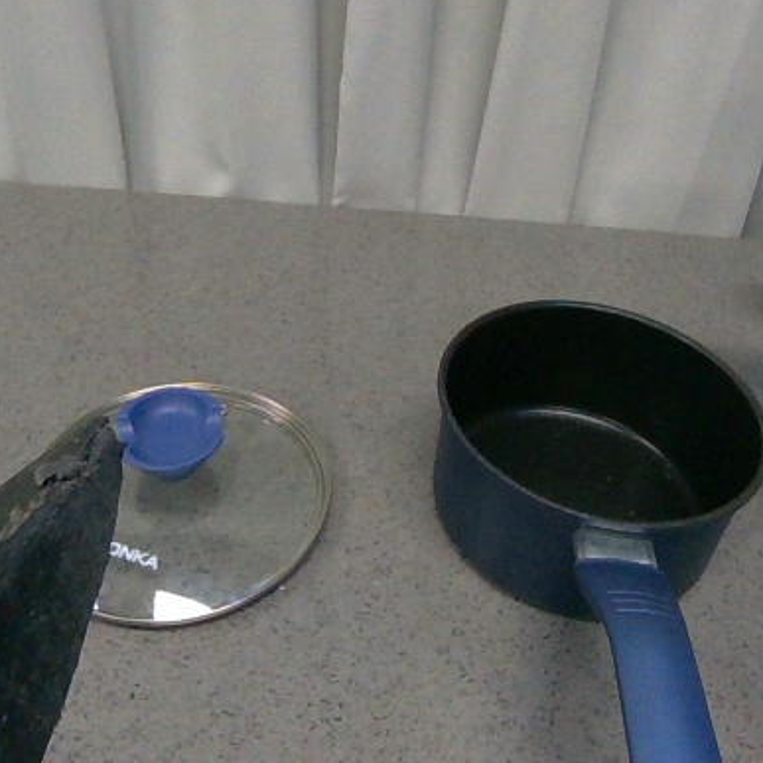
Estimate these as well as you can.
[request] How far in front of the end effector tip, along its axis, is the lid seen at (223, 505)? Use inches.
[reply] Around 9 in.
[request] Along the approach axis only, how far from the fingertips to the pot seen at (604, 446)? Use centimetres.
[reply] Around 29 cm.
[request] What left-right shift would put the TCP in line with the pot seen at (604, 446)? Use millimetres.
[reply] Right by 133 mm.
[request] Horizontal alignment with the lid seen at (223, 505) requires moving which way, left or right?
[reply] Left.
